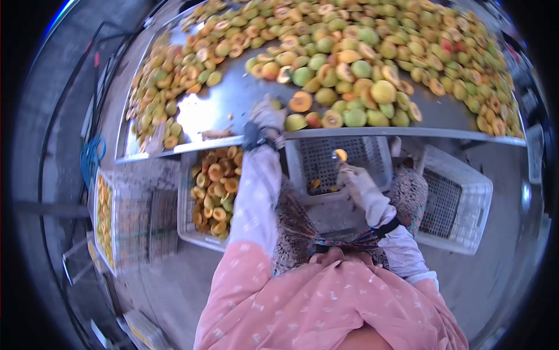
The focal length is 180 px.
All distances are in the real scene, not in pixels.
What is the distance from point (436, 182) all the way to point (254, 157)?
0.933m

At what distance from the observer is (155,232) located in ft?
2.569

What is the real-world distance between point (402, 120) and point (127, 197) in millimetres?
1098

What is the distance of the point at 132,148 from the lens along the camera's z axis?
2.224 feet

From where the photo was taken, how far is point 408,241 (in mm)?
272

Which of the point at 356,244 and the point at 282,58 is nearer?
the point at 356,244

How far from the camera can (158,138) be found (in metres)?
0.513

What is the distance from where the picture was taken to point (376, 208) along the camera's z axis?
12.01 inches

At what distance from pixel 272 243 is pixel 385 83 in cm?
44.6

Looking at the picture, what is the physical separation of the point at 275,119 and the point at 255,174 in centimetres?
15.6

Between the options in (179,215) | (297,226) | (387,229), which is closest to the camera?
(387,229)

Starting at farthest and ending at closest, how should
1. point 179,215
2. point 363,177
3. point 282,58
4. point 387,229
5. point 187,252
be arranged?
point 187,252 → point 179,215 → point 282,58 → point 363,177 → point 387,229

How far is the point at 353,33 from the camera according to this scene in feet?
1.439

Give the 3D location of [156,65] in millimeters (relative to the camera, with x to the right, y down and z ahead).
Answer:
(-602, -508, 573)

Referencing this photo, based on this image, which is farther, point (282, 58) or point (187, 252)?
point (187, 252)

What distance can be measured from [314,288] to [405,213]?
288mm

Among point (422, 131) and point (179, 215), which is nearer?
point (422, 131)

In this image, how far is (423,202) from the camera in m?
0.341

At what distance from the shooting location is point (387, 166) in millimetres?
547

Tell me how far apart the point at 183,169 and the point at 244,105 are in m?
0.434

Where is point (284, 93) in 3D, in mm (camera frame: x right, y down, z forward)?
(2, -258, 544)

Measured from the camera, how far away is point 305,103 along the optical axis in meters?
0.475

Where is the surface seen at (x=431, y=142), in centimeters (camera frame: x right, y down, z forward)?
(71.9, -14.6, 63.8)
